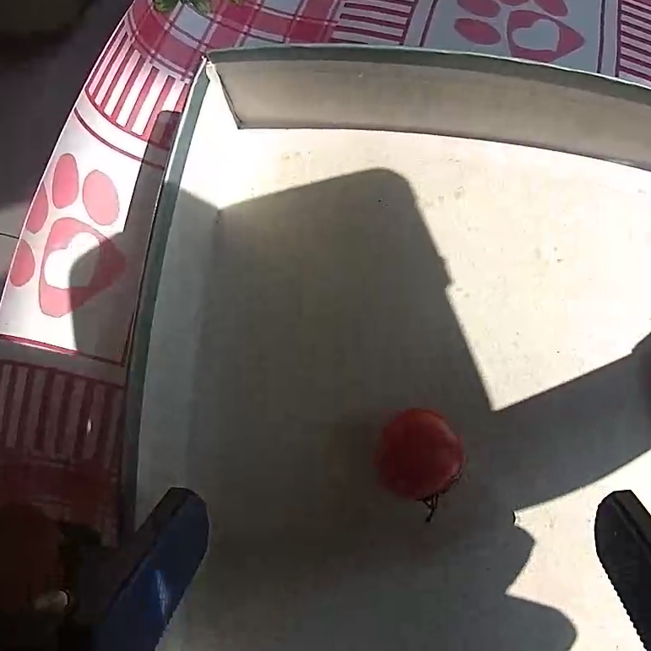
The red tomato is roughly 2.2 centimeters across.
The red tomato has a depth from the camera of 12.3 centimeters.
Along the camera's viewing axis, the shallow white tray is 13.2 centimeters out.
